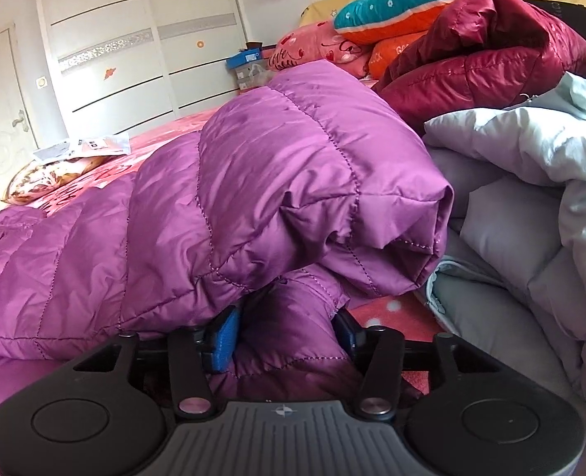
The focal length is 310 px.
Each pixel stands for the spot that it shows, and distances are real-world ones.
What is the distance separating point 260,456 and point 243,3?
9.103ft

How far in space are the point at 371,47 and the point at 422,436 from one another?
4.315ft

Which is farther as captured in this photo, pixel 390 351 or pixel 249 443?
pixel 390 351

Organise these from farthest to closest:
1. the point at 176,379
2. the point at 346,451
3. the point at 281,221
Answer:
the point at 281,221 → the point at 176,379 → the point at 346,451

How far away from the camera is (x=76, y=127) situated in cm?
166.8

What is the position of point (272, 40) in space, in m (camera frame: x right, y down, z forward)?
(-0.162, -1.506, 2.006)

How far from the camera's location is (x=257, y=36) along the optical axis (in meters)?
2.084

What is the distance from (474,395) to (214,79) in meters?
2.569

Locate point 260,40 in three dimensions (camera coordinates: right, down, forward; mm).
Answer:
(-260, -1569, 2089)

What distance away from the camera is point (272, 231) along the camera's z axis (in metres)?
0.088

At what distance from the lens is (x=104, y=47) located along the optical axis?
1575 mm

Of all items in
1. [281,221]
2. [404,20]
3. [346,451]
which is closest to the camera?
[346,451]

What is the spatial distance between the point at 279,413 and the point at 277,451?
1.1 centimetres

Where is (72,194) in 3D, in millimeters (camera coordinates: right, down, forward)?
(-494, -104, 560)

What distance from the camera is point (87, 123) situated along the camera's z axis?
5.601 ft

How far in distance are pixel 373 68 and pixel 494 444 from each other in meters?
1.251

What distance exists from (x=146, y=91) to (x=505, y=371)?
2418mm

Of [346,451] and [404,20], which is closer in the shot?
[346,451]

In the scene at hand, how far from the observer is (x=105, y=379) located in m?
0.058

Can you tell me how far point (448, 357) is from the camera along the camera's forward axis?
2.80 inches

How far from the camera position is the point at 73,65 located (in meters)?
1.482

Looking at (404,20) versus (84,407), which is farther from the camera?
(404,20)

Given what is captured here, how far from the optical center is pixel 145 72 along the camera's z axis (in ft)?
6.029
